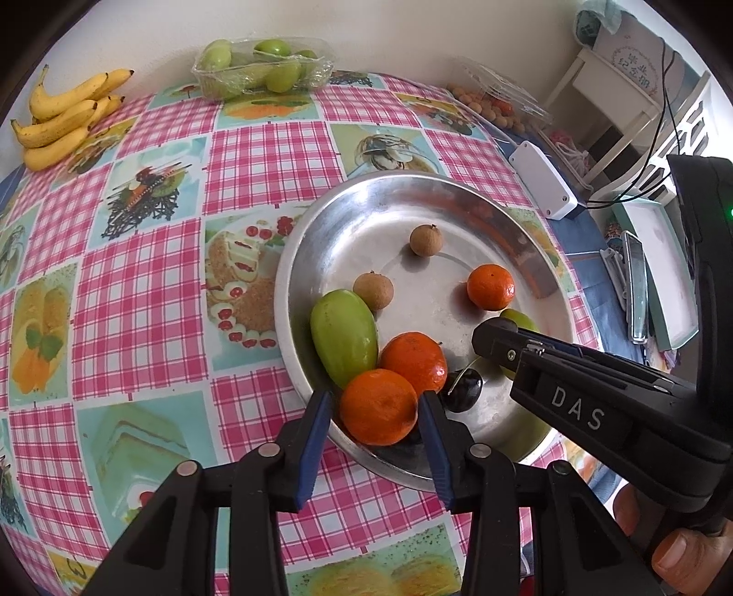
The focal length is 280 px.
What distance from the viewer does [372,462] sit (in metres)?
0.125

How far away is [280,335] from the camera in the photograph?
135 mm

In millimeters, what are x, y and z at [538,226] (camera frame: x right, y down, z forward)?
(201, -117, 284)

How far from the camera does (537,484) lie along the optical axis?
6.3cm

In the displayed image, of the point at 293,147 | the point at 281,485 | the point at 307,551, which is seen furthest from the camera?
the point at 293,147

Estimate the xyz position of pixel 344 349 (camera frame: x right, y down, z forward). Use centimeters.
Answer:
(-1.4, 1.4, 14.4)

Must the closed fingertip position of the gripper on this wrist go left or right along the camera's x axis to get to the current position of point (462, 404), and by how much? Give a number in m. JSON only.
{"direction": "right", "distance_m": 0.057}

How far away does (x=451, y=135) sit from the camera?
0.989 ft

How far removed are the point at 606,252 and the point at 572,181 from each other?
0.611ft

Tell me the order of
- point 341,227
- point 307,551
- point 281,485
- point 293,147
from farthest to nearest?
1. point 293,147
2. point 341,227
3. point 307,551
4. point 281,485

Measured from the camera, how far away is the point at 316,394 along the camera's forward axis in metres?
0.109

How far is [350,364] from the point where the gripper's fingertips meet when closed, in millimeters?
22

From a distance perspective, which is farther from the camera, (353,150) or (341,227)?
(353,150)

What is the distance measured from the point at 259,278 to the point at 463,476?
0.165m

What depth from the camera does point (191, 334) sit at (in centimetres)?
15.2

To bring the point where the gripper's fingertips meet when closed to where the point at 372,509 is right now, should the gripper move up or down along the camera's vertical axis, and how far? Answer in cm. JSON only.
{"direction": "down", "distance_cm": 7.8}

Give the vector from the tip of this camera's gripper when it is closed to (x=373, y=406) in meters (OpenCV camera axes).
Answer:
(0.001, 0.002, -0.010)

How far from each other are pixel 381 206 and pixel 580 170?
1.857 ft

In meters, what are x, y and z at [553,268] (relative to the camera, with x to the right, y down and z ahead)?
(0.164, -0.049, 0.212)

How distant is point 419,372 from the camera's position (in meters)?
0.144

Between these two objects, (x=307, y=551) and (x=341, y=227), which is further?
(x=341, y=227)

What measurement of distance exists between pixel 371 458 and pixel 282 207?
184mm

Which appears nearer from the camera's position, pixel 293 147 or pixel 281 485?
pixel 281 485

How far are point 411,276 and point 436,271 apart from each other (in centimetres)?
2.4

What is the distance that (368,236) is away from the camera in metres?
0.206

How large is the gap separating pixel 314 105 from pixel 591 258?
0.424 metres

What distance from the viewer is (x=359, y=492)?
14.7 centimetres
